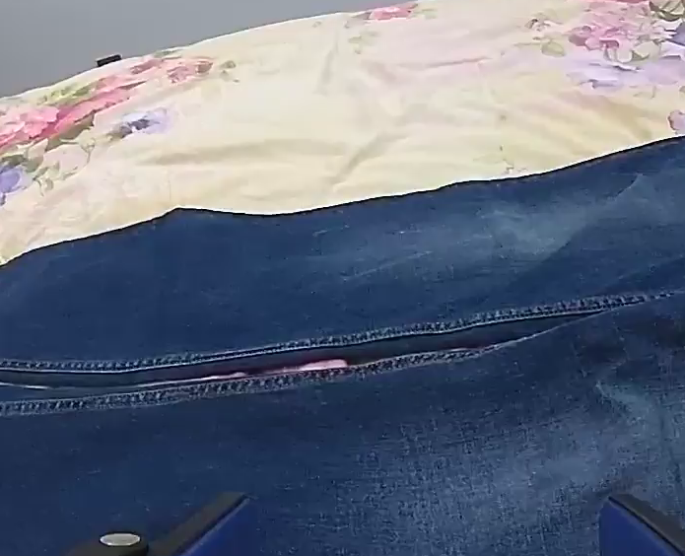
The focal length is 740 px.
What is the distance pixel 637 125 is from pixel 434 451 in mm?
389

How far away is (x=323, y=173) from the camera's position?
634mm

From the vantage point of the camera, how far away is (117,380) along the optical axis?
17.69 inches

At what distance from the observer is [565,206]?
51.7cm

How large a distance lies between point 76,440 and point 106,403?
0.099 feet

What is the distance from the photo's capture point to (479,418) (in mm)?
359

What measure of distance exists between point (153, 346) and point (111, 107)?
19.39 inches

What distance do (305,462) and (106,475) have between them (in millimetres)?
115

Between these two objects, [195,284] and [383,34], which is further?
[383,34]

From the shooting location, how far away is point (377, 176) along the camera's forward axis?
611 mm

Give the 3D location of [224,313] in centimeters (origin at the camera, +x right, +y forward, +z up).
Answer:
(-8.0, 49.2, -2.4)

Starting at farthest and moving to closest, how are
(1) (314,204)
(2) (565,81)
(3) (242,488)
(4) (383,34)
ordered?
(4) (383,34) > (2) (565,81) > (1) (314,204) > (3) (242,488)

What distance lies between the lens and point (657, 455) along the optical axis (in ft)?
1.01

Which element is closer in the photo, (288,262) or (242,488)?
(242,488)

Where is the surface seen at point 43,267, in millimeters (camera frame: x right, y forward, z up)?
(-252, 584, 12)

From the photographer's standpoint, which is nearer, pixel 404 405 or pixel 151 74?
pixel 404 405

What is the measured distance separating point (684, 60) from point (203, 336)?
0.55m

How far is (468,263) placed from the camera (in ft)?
1.59

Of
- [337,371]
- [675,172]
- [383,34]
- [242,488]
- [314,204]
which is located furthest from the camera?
[383,34]

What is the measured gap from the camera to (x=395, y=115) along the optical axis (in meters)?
0.69

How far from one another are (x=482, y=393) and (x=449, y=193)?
239 millimetres

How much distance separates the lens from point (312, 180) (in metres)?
0.62

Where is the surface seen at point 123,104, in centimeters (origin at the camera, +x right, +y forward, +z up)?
(-27.5, 87.1, 21.7)
